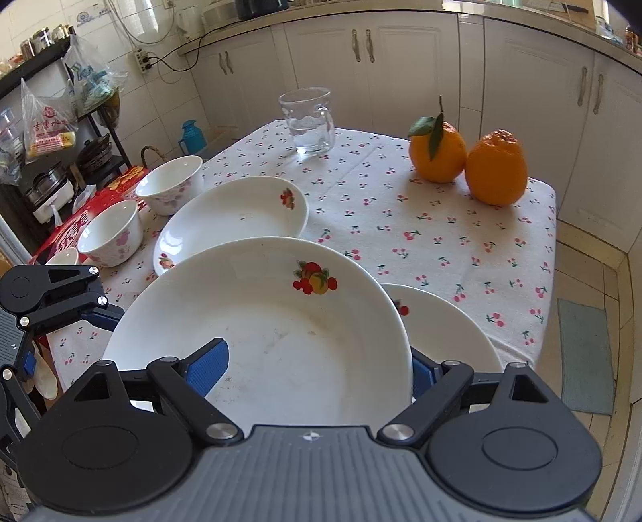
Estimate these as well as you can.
Please report the distance between the lens and point 268,49. I need it in centimeters.
112.0 cm.

Please report the distance between the lens and point 250,342. I need it in centimeters.
16.3 cm.

Please report the distance between the lens and point 338,96. I need it in centimeters.
114.0 cm.

